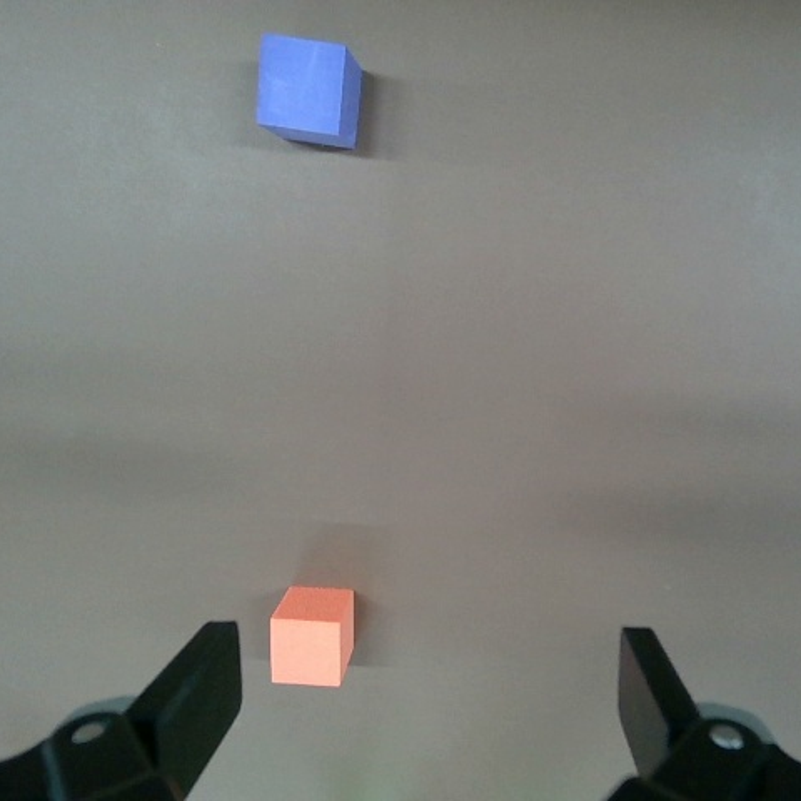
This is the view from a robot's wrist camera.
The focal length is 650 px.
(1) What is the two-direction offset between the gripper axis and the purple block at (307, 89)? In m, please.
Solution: Left by 0.106 meters and up by 0.246 meters.
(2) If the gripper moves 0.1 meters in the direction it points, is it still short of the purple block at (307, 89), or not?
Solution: Yes.
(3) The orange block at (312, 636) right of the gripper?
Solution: No.
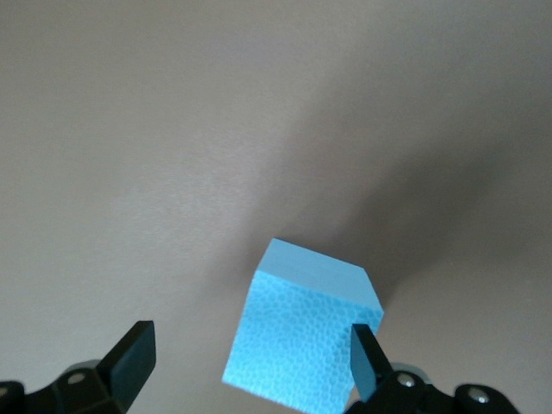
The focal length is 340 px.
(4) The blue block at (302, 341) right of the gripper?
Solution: Yes.
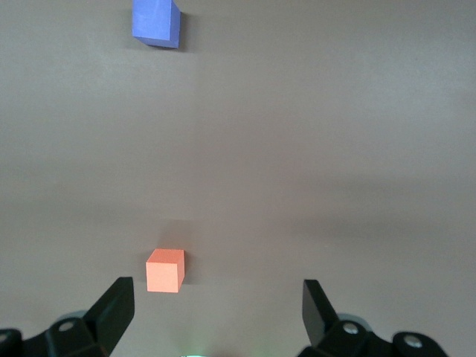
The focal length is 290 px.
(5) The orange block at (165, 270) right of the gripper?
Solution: No.
